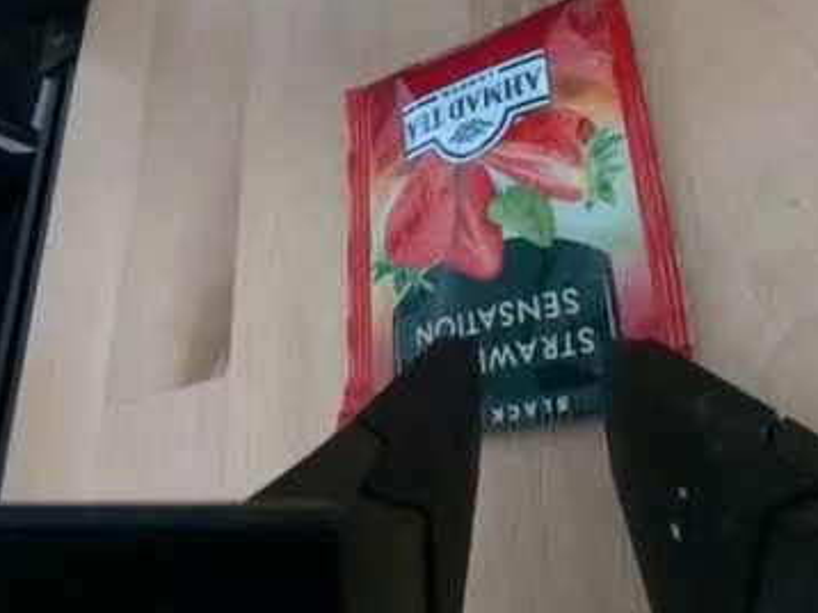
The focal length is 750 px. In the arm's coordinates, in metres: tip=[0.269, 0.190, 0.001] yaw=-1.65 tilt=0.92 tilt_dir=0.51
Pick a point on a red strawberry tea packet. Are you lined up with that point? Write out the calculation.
Red strawberry tea packet: pixel (508, 213)
Spot straight below the gripper: (563, 360)
Gap right in the image: about -0.009 m
Gap up in the image: about 0.025 m
Image right, in the arm's axes = (cos(yaw), sin(yaw)) = (cos(-1.65), sin(-1.65)) = (-0.079, -0.997)
Image up, in the arm's axes = (-sin(yaw), cos(yaw)) = (0.997, -0.079)
Move = gap right * image right + gap up * image up = -0.009 * (-0.079, -0.997) + 0.025 * (0.997, -0.079) = (0.026, 0.007) m
New position = tip + move = (0.269, 0.190) + (0.026, 0.007) = (0.295, 0.197) m
Length of the move = sqrt(0.026^2 + 0.007^2) = 0.027 m
Lined up (within 0.02 m)? 0.027 >= 0.02, so no
